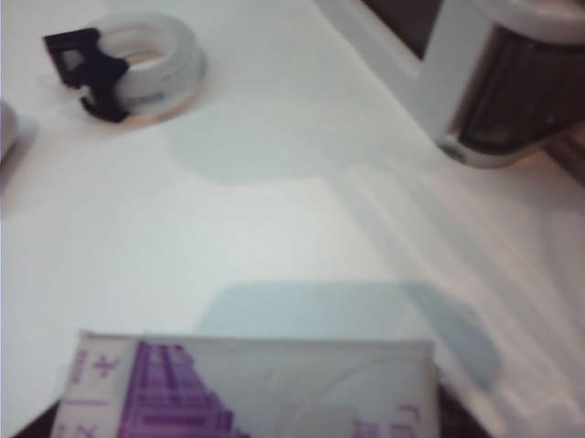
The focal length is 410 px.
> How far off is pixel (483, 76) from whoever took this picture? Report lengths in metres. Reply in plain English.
The depth of pixel (483, 76) is 0.128 metres.
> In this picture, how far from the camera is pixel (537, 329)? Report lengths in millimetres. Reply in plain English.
The range from the camera to pixel (537, 329) is 120 millimetres.
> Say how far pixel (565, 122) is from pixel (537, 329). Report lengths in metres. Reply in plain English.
A straight line from pixel (565, 122) to pixel (537, 329) would be 0.079 metres long.
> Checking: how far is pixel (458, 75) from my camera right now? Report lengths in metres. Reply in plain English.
The z-distance from the camera to pixel (458, 75) is 0.133 metres.
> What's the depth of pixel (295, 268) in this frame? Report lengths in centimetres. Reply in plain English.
Pixel (295, 268) sits 12.9 centimetres from the camera.
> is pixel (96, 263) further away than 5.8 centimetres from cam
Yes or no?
Yes
